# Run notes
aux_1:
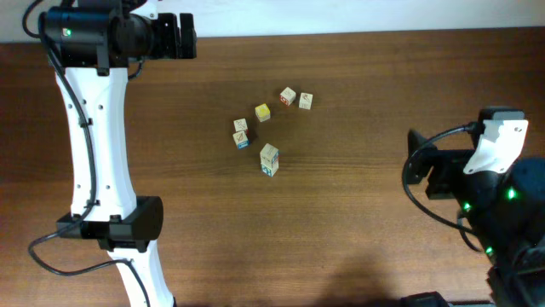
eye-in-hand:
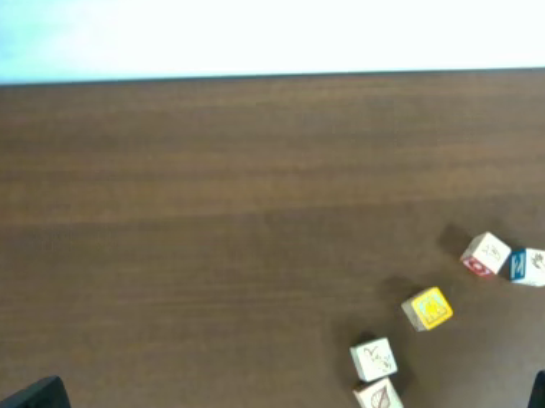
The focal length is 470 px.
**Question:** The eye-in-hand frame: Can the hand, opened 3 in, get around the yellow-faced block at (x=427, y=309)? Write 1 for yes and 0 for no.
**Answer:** 1

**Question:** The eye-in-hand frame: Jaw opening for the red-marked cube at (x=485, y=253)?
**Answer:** About 1.5 in.

